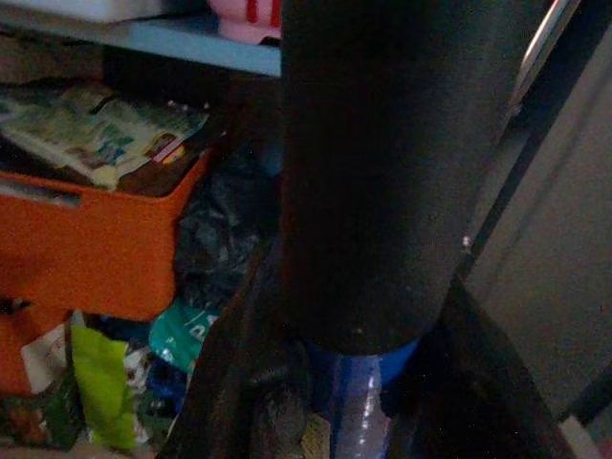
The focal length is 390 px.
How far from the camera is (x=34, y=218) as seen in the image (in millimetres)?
425

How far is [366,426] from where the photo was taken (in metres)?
0.071

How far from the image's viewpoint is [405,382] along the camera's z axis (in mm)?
67

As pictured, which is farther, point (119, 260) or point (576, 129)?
point (119, 260)

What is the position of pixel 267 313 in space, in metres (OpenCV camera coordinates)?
(-0.006, 0.015, 0.065)

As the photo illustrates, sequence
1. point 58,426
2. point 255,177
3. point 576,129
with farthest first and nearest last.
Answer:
point 58,426, point 255,177, point 576,129

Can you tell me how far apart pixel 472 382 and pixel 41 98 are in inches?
25.04

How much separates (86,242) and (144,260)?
67mm

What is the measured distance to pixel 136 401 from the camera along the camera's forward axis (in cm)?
68.3

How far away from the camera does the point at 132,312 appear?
518 mm

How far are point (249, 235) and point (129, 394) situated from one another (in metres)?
0.417

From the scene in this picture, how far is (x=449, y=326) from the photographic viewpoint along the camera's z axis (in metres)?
0.062

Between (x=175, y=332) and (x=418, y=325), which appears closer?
(x=418, y=325)

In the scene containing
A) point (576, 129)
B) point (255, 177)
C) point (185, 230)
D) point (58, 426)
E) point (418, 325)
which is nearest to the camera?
point (418, 325)

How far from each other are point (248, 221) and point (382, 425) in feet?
1.409

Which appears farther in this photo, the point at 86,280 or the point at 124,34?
the point at 86,280

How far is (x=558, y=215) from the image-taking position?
0.347 metres

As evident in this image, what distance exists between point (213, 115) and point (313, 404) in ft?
1.896

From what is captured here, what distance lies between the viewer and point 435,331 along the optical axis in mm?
63

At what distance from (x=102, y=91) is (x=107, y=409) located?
55.5 cm

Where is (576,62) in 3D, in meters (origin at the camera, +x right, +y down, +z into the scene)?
(0.238, -0.142, 0.336)

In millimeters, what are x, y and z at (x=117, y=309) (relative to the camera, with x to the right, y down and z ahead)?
(-251, 112, 517)

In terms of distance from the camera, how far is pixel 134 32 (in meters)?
0.340
